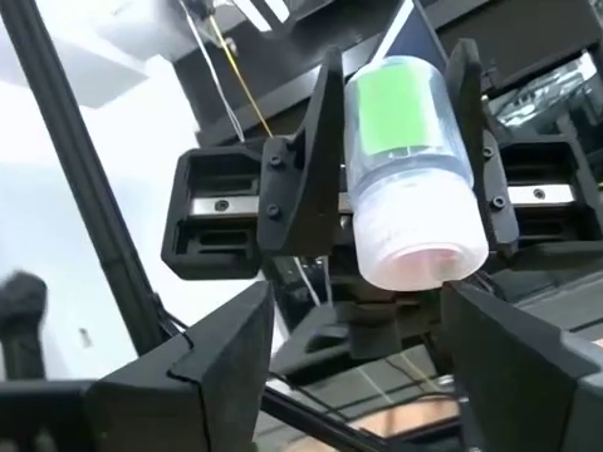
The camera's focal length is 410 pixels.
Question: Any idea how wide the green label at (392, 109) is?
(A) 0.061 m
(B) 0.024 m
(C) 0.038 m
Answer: (B) 0.024 m

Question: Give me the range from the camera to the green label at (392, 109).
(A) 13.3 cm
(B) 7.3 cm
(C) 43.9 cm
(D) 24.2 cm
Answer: (A) 13.3 cm

